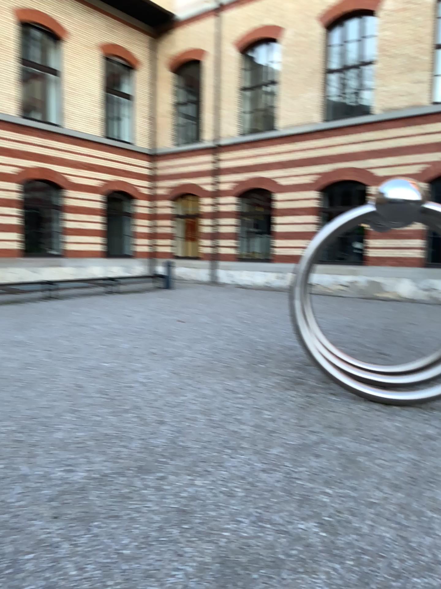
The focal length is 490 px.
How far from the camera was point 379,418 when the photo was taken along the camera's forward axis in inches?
171

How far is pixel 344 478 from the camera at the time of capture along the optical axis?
127 inches

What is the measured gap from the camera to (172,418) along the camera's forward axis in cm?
422

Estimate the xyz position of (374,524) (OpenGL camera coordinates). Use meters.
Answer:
(0.87, -1.32, -2.72)

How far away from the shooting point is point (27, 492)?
2969 mm

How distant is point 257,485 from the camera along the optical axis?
123 inches

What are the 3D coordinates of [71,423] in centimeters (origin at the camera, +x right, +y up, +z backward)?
(-124, -113, -405)

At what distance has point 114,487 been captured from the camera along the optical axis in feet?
9.97

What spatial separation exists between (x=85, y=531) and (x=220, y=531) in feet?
2.39

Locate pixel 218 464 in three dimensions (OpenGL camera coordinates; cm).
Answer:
(-1, -123, -338)

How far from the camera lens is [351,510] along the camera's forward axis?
2.85 m

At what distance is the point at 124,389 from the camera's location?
16.2ft

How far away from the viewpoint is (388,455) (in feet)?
11.8

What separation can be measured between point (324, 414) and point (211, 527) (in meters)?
2.06
